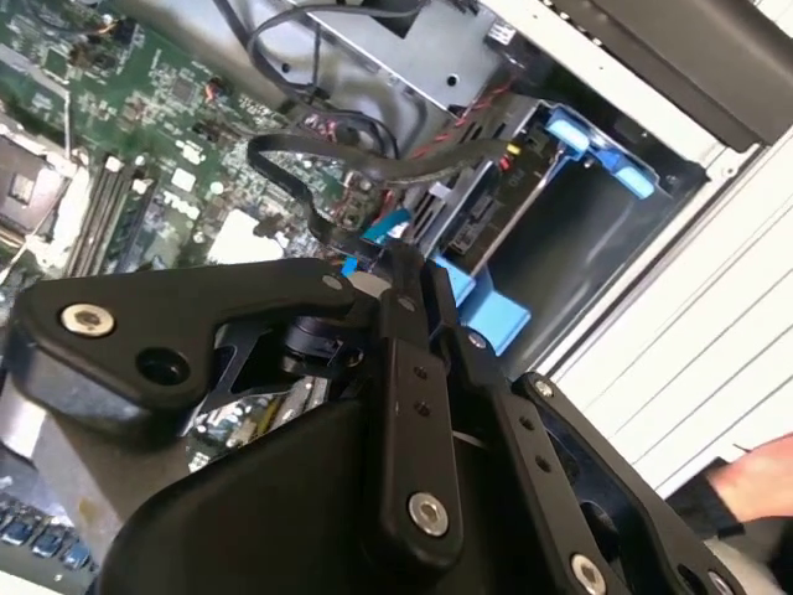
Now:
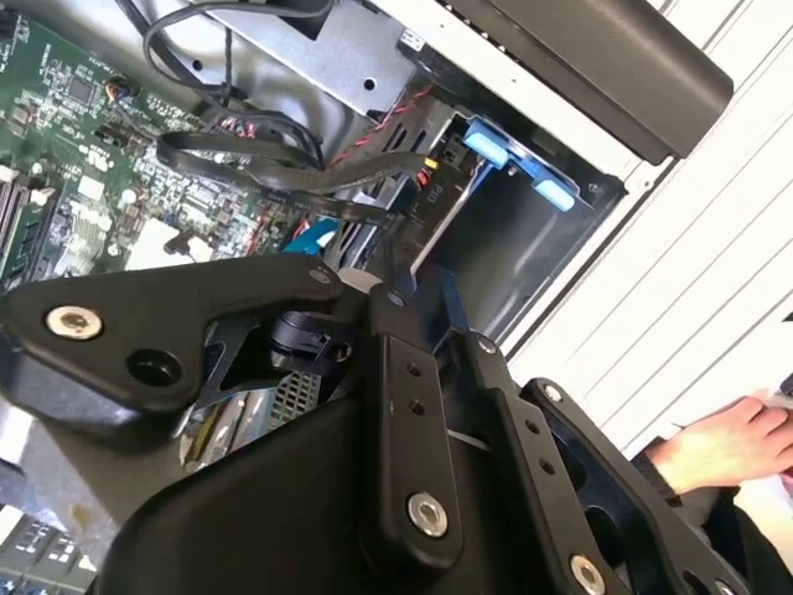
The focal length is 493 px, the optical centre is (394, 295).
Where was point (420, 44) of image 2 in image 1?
[509, 36]
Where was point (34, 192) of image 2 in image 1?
[136, 182]
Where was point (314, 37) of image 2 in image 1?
[403, 36]
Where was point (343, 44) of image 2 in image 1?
[430, 42]
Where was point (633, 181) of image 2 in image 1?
[716, 168]
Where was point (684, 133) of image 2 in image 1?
[772, 120]
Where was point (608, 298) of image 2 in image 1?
[675, 304]
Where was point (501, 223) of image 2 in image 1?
[571, 218]
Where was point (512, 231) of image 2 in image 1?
[583, 224]
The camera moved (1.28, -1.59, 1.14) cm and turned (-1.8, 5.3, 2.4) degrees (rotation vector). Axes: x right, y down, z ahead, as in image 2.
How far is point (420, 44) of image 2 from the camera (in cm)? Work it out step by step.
In image 1: (509, 36)
Lens distortion: small
With the camera's turn undone = (509, 36) rotated by (1.8, -5.3, -2.4) degrees = (452, 17)
Shift in x = 452 - 420 = 32 px
Pixels from centre = 452 - 394 = 58 px
Depth = (focal length × move right - pixels from centre × move ahead) / shift = (493 × 1.28 - 58 × 1.14) / 32 = (631.04 - 66.12) / 32 = 564.92 / 32 = 17.7 cm
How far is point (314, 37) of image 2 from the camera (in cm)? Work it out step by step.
In image 1: (403, 36)
Lens distortion: small
With the camera's turn undone = (403, 36) rotated by (1.8, -5.3, -2.4) degrees = (346, 16)
Shift in x = 346 - 314 = 32 px
Pixels from centre = 346 - 394 = -48 px
Depth = (focal length × move right - pixels from centre × move ahead) / shift = (493 × 1.28 - (-48) × 1.14) / 32 = (631.04 - (-54.72)) / 32 = 685.76 / 32 = 21.4 cm
